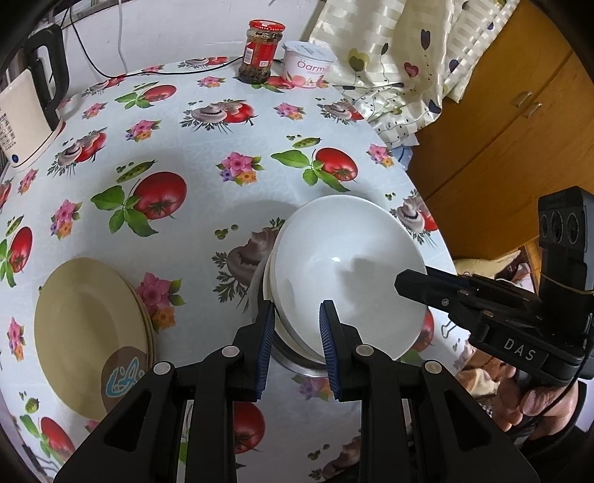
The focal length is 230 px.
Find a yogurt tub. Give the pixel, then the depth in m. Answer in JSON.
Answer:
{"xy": [307, 65], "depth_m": 0.341}

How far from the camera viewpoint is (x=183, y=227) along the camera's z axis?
0.717 feet

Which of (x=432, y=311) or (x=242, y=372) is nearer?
(x=242, y=372)

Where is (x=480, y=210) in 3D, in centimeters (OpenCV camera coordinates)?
(77.2, -16.2, 71.0)

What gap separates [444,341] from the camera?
25.6 cm

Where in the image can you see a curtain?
(408,56)

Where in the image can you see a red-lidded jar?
(260, 52)

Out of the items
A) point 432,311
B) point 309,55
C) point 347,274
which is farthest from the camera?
point 309,55

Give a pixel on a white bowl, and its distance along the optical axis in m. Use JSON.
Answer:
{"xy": [349, 275], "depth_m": 0.183}

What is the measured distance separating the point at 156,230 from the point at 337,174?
0.245 m

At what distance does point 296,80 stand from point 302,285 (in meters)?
0.435

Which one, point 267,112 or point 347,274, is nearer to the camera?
point 347,274

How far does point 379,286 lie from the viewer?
17.8 cm

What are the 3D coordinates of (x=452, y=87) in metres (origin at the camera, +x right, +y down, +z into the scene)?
(0.632, -0.651, 0.578)

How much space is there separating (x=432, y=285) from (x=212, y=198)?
0.228 metres

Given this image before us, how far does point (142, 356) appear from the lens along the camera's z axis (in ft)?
0.444

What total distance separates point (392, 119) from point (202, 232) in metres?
0.576

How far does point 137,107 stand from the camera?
0.264 meters

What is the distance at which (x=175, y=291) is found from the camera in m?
0.193

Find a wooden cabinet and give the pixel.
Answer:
(512,129)

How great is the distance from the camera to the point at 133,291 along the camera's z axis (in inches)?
6.19

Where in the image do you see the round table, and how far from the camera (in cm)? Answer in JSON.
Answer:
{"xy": [207, 178], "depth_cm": 24.8}

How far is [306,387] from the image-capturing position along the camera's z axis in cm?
19.3
